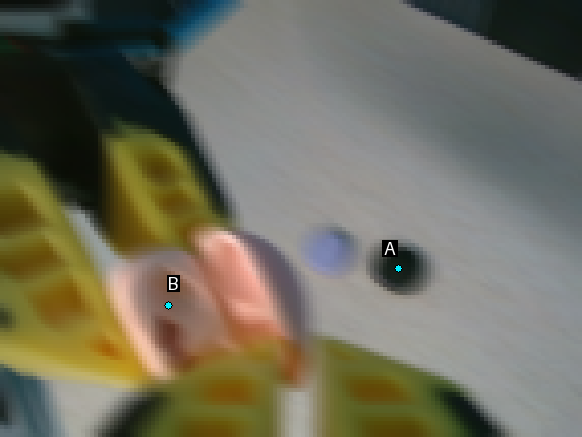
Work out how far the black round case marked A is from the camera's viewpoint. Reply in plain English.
The range from the camera to the black round case marked A is 0.358 meters.
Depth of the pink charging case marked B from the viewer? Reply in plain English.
From the viewpoint of this photo, the pink charging case marked B is 0.087 meters away.
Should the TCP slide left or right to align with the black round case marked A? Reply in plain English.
The side of the gripper that the black round case marked A is on is the right.
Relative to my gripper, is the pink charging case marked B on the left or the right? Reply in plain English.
To center on the pink charging case marked B, the arm must translate left.
